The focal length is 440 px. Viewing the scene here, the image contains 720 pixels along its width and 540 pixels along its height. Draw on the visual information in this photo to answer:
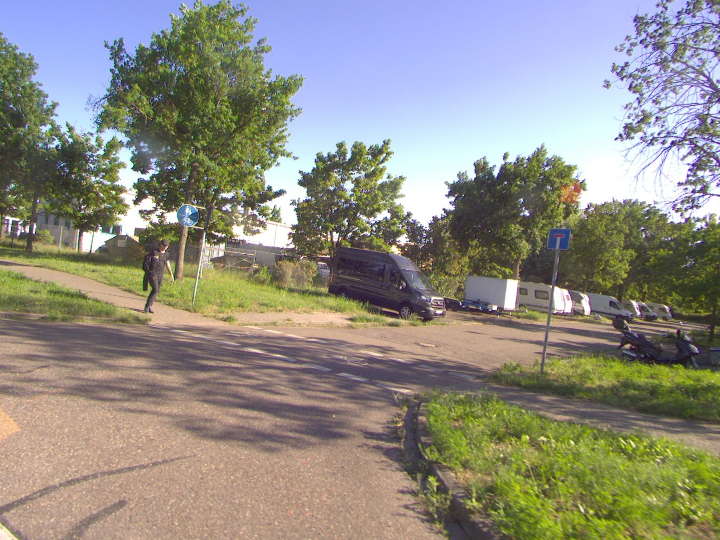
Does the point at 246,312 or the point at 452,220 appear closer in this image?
the point at 246,312

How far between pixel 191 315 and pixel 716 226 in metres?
27.6

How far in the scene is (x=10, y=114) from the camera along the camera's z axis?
15284 millimetres

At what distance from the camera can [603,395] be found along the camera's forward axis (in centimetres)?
752

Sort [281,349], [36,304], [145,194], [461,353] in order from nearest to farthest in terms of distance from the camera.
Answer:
[281,349], [36,304], [461,353], [145,194]

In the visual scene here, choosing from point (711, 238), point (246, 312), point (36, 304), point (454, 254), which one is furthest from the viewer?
point (454, 254)

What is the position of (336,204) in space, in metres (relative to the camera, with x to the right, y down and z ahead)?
(-1.44, -3.89, 27.48)

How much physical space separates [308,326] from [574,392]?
774 centimetres

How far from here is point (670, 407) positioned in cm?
704

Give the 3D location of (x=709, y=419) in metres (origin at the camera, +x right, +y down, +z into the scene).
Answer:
(5.16, 2.13, 6.66)

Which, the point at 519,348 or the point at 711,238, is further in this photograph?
the point at 711,238

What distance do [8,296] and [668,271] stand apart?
30.7m

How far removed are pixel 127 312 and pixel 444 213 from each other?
3608 cm

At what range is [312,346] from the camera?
31.1 ft

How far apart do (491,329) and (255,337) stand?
13.0 meters

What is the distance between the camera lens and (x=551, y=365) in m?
11.0

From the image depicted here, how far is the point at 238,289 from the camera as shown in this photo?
16.7 metres

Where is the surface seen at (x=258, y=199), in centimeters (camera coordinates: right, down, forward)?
(-616, -412, 2696)

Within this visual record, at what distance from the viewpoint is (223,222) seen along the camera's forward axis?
76.2ft

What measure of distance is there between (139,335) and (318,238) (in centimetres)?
1697

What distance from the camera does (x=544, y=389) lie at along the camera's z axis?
26.3 feet

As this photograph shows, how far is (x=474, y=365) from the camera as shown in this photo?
10.2 meters

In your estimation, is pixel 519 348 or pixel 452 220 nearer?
pixel 519 348
